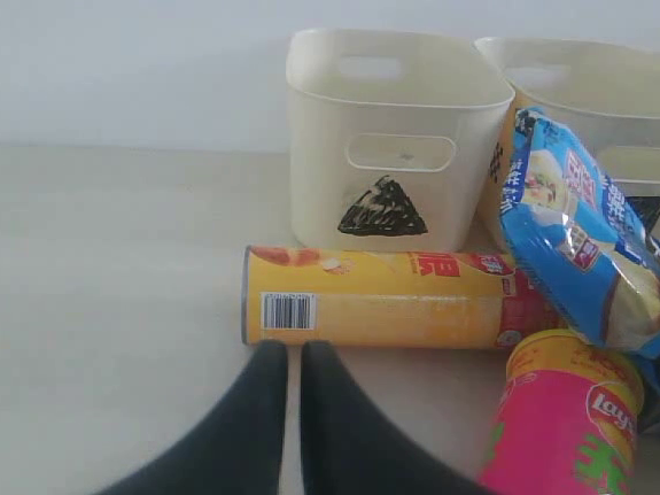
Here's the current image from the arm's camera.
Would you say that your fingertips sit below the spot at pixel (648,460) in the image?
no
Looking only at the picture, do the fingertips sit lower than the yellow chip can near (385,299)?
yes
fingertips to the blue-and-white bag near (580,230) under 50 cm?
yes
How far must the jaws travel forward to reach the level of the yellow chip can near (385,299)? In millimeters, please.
206 mm
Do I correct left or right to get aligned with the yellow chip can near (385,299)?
right
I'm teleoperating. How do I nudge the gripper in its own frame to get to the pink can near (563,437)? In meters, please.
right by 0.112 m, then down by 0.092 m, then forward by 0.104 m
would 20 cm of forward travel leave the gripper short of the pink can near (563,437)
no
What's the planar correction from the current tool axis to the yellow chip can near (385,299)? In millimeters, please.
right by 48 mm, then down by 75 mm
